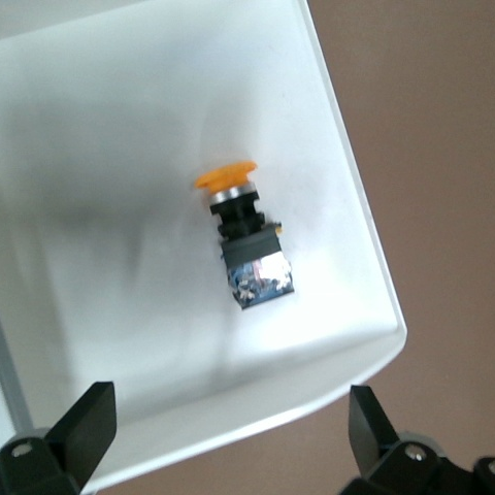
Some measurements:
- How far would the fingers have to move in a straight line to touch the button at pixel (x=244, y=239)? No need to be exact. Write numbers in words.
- ten centimetres
